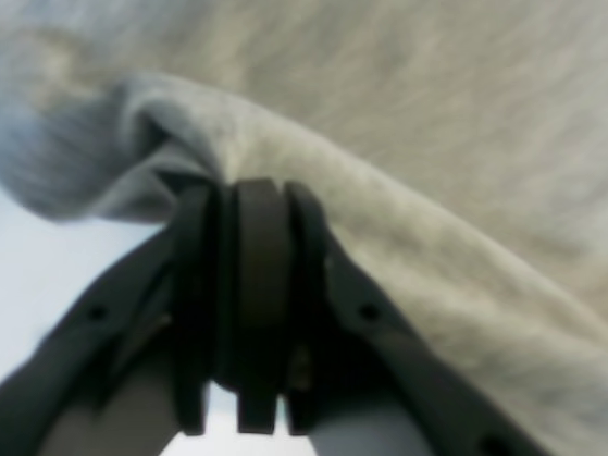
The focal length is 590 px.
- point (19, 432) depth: 6.0 cm.
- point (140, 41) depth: 17.4 cm.
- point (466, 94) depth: 20.7 cm.
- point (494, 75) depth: 21.1 cm.
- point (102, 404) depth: 7.2 cm.
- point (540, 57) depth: 21.7 cm.
